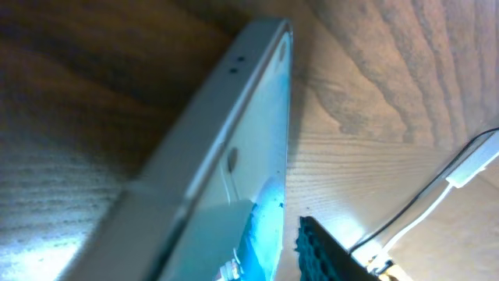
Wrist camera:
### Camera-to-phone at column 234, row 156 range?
roughly 5.9 centimetres

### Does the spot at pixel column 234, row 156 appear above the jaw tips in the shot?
yes

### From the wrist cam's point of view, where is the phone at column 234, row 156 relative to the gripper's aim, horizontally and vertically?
left by 0.3 centimetres / up by 4.3 centimetres

